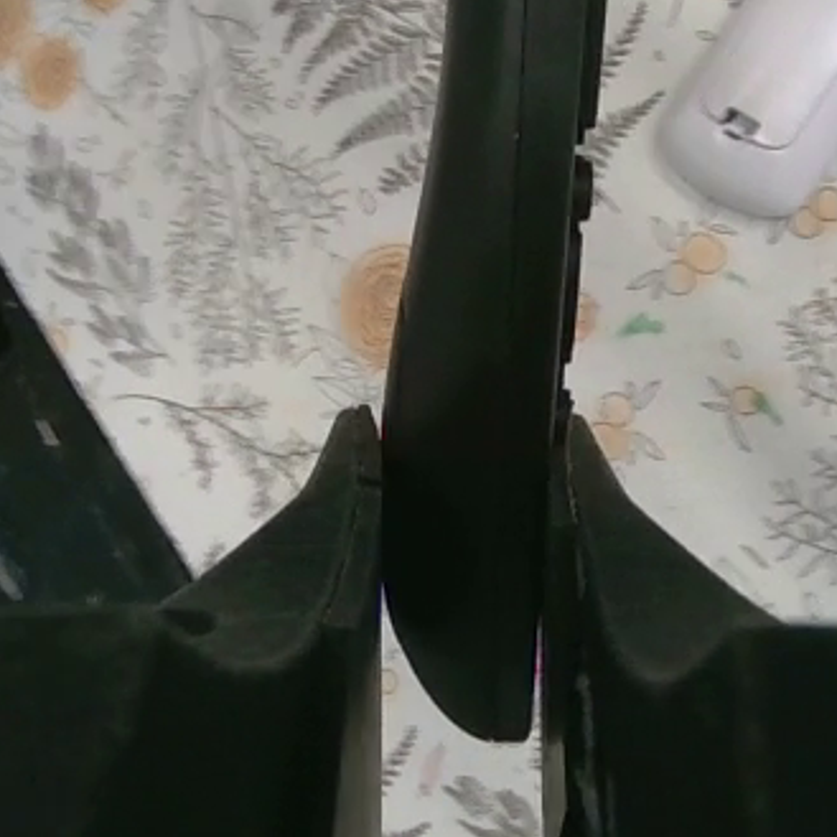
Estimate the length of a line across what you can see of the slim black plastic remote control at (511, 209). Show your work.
Actual size ≈ 1.7 cm
Edges: (422, 200), (574, 216)
Size in the image = √((574 - 422)² + (216 - 200)²) = 153 px
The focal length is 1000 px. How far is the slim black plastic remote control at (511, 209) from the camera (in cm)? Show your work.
Depth = focal length × actual size / size in the image = 1000 × 1.7 / 153 = 11.1 cm
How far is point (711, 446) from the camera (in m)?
0.28
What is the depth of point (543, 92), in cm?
10.1
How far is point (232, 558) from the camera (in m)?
0.09
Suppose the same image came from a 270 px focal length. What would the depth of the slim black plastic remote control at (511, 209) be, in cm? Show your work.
Depth = focal length × actual size / size in the image = 270 × 1.7 / 153 = 3.0 cm
